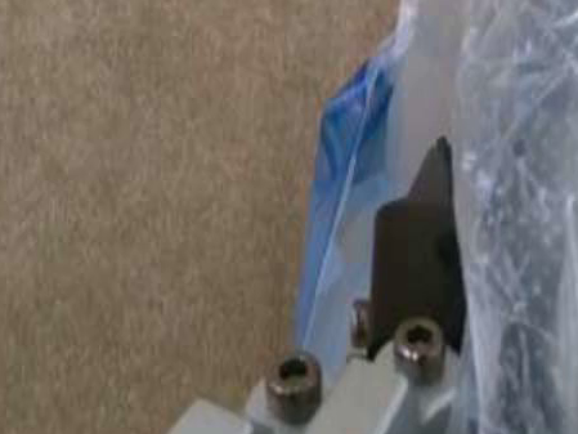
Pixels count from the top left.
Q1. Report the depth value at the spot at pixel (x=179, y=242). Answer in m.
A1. 0.438 metres

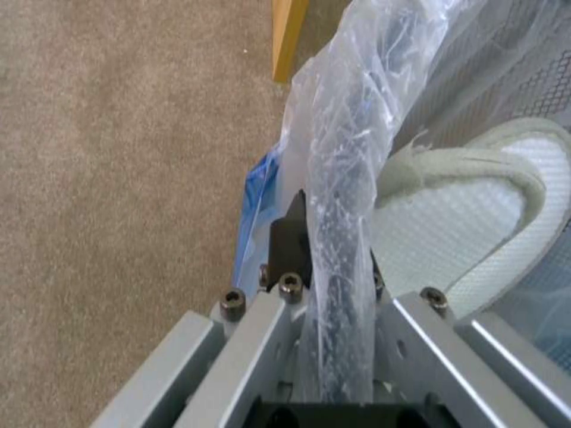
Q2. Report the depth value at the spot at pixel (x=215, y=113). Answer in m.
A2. 0.493 metres

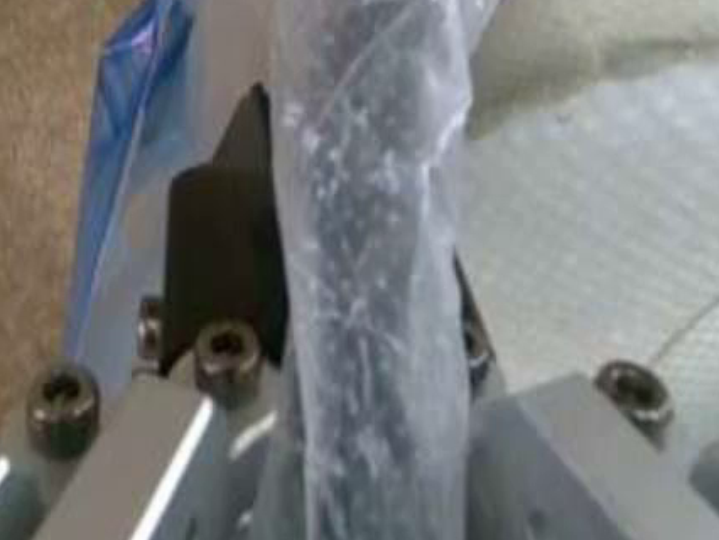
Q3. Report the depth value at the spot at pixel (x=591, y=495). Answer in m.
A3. 0.086 metres

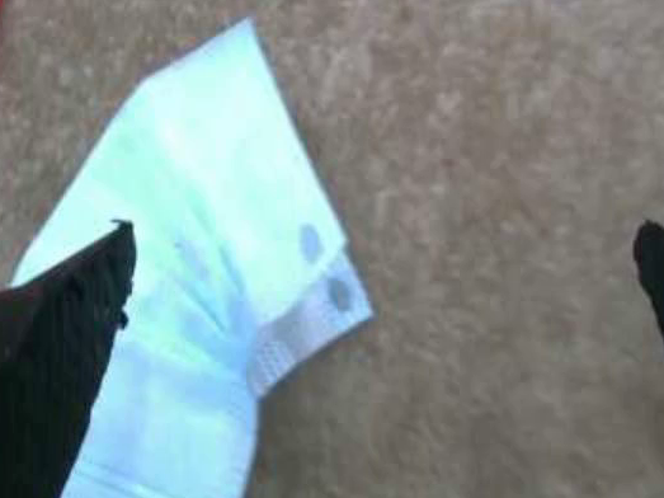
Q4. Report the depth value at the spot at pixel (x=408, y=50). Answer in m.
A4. 0.240 metres

